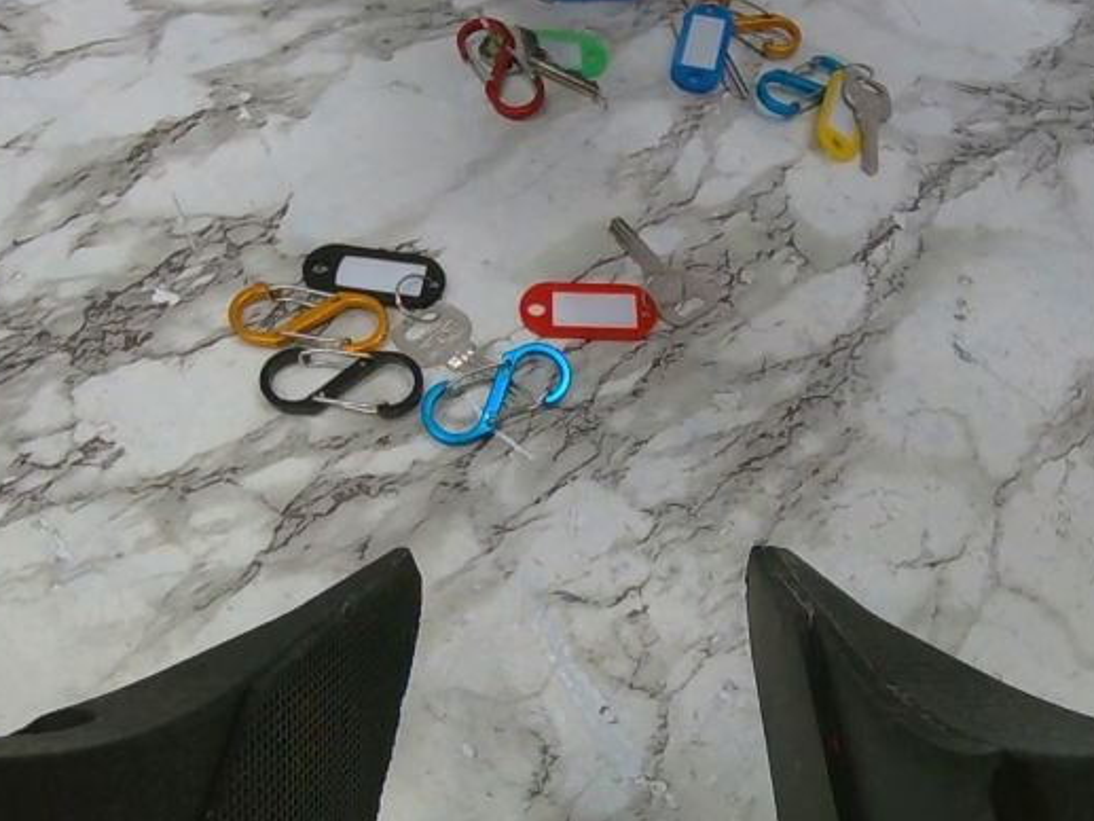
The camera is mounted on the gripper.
Prompt: If the image were spun a whole turn in its own plane, would the red carabiner at (504, 60) lie to the right or left of the orange carabiner at (322, 305)?
Response: right

Prompt: If you read the photo like a line of Hebrew text, does the orange carabiner at (322, 305) come after or before the middle?
Response: after

Prompt: If this photo were printed as a transparency, would the black carabiner at (369, 362) appear on the left or right when viewed face-up?
Response: left

Prompt: With x increasing rightward, is the step dx from the image centre to the black carabiner at (369, 362) positive?
Response: no

